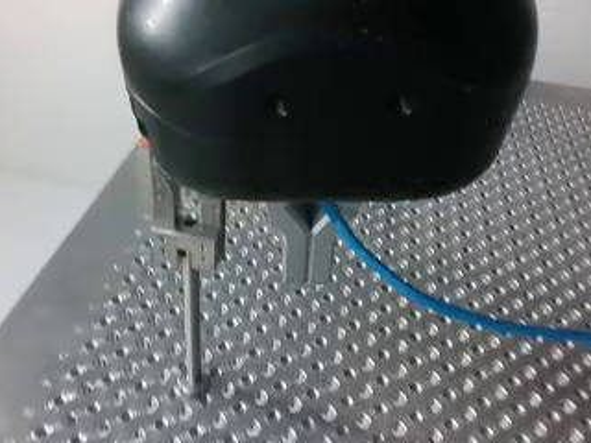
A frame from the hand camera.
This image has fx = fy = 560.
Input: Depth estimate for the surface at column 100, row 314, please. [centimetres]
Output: The distance from the camera to the surface at column 100, row 314 is 36.4 cm.
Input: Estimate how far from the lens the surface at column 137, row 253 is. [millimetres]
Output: The z-distance from the camera to the surface at column 137, row 253 is 412 mm.
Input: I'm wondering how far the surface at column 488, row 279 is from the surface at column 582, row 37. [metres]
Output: Measured in 3D, the distance from the surface at column 582, row 37 to the surface at column 488, row 279 is 0.672 m.
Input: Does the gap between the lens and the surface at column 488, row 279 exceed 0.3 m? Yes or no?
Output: yes
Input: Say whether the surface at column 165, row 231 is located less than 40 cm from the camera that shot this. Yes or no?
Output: yes
